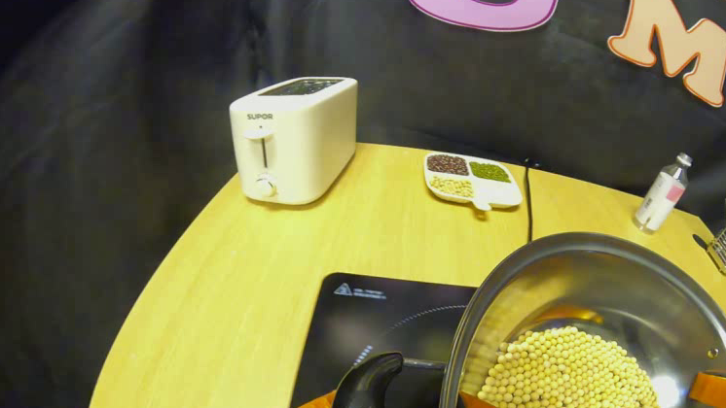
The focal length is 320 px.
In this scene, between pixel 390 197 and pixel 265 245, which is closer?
pixel 265 245

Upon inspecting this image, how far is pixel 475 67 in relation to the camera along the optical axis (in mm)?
513

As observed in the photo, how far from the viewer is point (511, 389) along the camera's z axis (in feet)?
0.452

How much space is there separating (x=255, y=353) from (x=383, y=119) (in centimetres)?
54.7

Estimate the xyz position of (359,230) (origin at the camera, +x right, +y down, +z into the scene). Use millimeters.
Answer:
(-4, 37, 380)

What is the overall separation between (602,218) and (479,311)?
0.480 m

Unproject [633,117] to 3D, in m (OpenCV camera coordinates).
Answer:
(0.520, -0.242, 0.431)

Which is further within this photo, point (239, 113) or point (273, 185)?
point (273, 185)

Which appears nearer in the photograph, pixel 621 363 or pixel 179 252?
pixel 621 363

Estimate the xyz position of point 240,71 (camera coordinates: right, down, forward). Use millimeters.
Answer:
(-251, -316, 548)

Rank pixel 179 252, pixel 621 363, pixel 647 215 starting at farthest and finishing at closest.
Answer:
pixel 647 215 > pixel 179 252 > pixel 621 363

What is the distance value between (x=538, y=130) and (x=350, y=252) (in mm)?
472

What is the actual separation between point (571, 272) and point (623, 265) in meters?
0.043

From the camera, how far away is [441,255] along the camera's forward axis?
341mm

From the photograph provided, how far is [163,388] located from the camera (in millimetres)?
190

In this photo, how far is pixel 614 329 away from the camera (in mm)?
161

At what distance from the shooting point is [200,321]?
259 mm

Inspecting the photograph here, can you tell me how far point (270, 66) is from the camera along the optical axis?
568mm

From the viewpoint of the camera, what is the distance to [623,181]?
1.713 ft

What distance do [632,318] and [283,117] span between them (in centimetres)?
40.7

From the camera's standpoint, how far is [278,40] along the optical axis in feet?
1.732

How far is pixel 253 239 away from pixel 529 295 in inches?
12.33

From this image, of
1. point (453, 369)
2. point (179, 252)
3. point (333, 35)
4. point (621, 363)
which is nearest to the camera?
point (453, 369)
